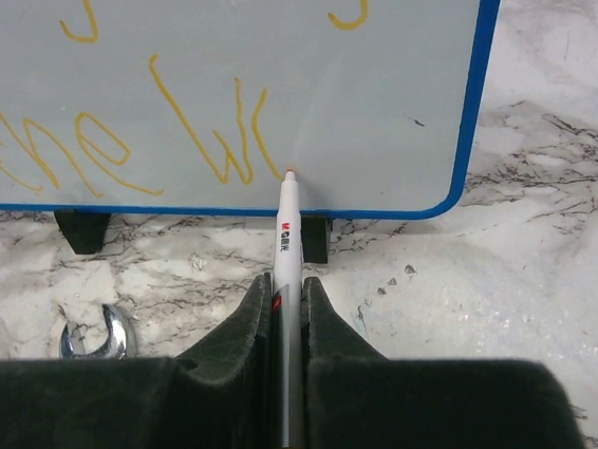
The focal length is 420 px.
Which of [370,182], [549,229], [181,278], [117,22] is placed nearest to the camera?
[117,22]

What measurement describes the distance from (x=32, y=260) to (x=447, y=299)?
25.5 centimetres

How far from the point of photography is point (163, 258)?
0.25m

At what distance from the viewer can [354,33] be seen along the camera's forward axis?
14.0cm

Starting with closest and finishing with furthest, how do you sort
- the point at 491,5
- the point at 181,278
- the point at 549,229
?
the point at 491,5 < the point at 549,229 < the point at 181,278

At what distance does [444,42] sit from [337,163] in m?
0.06

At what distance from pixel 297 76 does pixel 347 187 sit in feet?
0.18

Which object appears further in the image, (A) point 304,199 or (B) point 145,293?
(B) point 145,293

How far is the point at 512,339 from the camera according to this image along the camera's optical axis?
0.643ft

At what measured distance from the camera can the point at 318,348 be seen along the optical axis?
8.5 centimetres

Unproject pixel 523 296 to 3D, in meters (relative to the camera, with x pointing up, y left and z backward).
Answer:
(-0.036, -0.112, -0.201)

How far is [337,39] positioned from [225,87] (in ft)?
0.16

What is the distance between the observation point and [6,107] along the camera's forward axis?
0.19 meters

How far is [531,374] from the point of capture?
0.03 metres

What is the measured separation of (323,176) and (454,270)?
0.09m

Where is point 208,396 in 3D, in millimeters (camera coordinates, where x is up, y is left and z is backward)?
(-19, 10, -46)

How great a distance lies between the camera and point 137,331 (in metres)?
0.24

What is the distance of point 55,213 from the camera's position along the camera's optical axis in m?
0.24

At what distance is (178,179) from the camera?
0.679 feet

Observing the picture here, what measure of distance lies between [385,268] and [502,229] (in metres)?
0.07

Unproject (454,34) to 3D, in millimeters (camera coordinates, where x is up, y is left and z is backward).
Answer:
(62, -51, -134)

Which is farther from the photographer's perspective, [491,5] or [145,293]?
[145,293]
